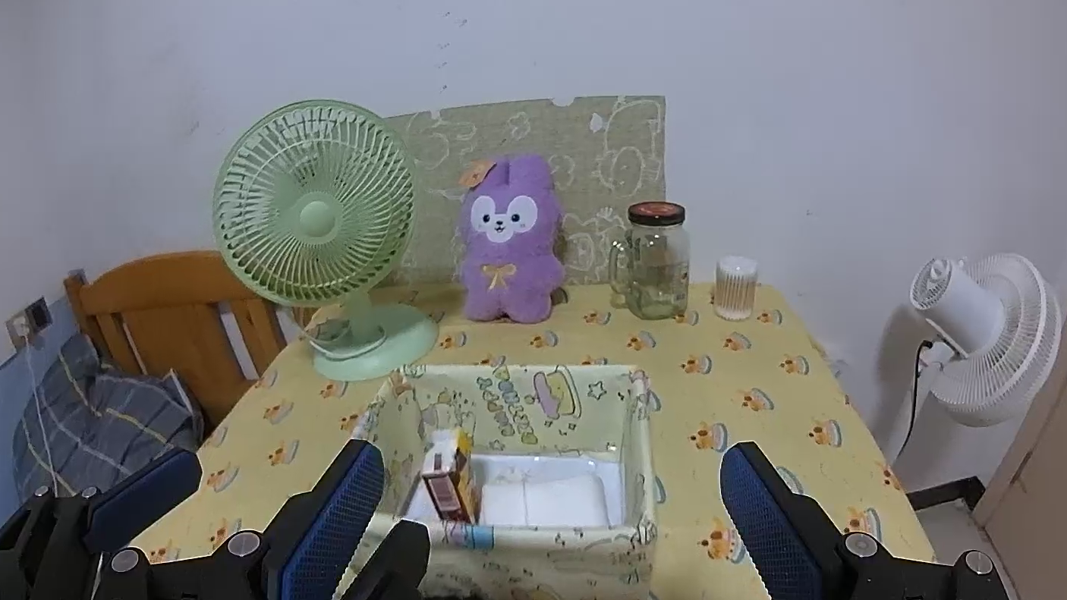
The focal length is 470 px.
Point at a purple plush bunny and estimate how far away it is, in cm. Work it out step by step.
Location: (510, 215)
Endpoints: (512, 156), (512, 319)
Apparent size = 319 − 156 = 163 px
Physical size ≈ 22.4 cm
Depth = focal length × physical size / apparent size = 470 × 22.4 / 163 = 64.6 cm
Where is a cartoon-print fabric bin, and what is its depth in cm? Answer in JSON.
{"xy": [556, 410], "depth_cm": 35.9}
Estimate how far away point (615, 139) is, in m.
0.613
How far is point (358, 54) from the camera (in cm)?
56.8
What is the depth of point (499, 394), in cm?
36.0
